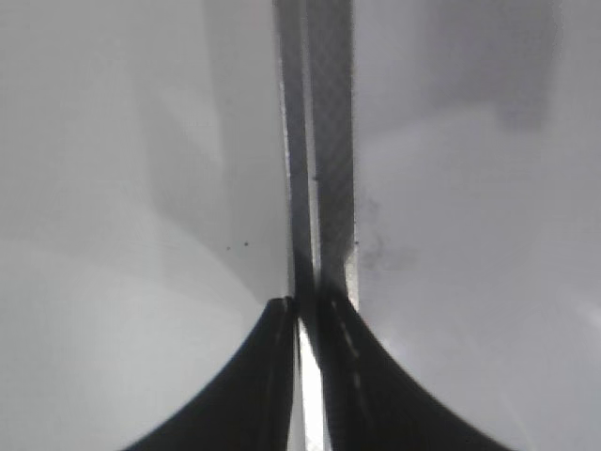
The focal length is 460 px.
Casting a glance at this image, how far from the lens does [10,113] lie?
10.5 cm

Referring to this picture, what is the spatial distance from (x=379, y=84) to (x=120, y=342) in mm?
96

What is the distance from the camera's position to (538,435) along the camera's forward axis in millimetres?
140

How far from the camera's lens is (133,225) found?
0.378 feet

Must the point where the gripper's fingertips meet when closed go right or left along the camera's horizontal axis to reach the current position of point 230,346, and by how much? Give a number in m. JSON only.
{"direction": "left", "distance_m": 0.022}

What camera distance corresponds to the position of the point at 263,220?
11.6 cm

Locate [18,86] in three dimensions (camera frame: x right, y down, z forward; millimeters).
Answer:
(-63, -27, 104)

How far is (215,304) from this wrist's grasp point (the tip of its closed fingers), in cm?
2.8

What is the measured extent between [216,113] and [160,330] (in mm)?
61

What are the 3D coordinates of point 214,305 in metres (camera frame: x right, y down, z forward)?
(-0.023, 0.026, 0.123)

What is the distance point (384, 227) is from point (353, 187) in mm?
14

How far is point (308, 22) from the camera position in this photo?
0.327ft

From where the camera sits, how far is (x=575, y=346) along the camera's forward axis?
130 mm

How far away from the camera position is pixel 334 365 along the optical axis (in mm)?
94

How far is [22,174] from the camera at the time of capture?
11.0 centimetres

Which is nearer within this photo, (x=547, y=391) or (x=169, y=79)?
(x=169, y=79)

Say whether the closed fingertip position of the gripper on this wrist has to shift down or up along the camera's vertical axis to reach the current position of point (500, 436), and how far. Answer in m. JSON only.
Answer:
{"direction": "down", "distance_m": 0.033}

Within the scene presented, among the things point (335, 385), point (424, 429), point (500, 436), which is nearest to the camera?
point (424, 429)

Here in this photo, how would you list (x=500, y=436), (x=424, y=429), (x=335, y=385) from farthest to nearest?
1. (x=500, y=436)
2. (x=335, y=385)
3. (x=424, y=429)

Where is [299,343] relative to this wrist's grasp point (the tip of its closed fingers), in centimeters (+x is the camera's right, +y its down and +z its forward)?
(-0.3, 0.1, 0.5)

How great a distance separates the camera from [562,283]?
0.123m

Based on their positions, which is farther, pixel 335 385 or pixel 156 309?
pixel 156 309

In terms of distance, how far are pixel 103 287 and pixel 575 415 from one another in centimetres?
14.0

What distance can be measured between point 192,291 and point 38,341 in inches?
1.76

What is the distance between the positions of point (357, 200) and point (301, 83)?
0.031 m

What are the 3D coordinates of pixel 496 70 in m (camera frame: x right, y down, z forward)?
(0.044, -0.031, 0.104)
